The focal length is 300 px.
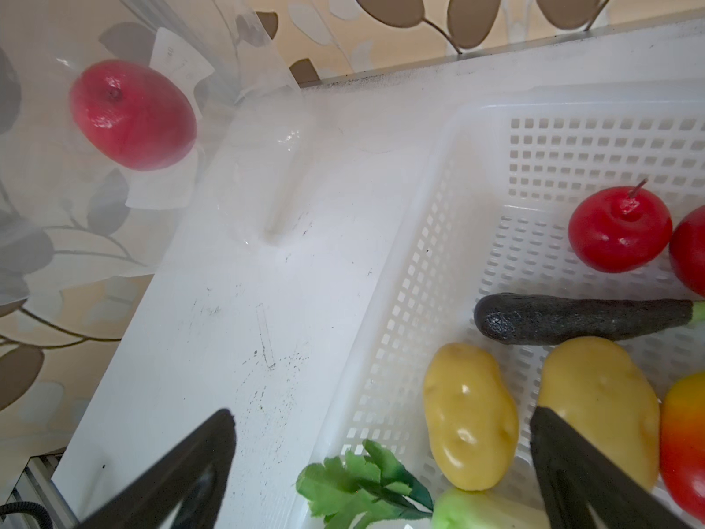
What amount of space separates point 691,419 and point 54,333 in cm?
79.1

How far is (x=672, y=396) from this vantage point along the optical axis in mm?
165

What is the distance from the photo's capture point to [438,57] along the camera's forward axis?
445mm

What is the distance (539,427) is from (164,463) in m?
0.105

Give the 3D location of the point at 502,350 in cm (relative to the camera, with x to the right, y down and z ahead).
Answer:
(13.3, 7.0, 25.0)

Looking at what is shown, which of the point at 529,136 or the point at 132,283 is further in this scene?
the point at 132,283

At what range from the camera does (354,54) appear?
0.503m

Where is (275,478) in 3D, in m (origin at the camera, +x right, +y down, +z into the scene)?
(-0.078, 0.208, 0.325)

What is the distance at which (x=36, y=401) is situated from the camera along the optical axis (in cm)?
54.8

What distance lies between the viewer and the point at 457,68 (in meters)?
0.397

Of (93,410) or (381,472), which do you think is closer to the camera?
(381,472)

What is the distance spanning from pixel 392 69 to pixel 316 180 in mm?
222

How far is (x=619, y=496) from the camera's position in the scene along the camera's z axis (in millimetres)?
58

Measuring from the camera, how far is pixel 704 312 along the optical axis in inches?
7.09

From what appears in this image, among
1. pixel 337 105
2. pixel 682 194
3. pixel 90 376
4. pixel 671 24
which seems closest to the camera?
pixel 682 194

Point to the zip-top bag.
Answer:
(5, 229)

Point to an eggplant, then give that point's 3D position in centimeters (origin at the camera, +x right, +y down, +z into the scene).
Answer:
(581, 318), at (16.8, 3.7, 20.1)

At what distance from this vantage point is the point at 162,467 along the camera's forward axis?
0.075 m

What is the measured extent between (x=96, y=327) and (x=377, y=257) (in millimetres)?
558
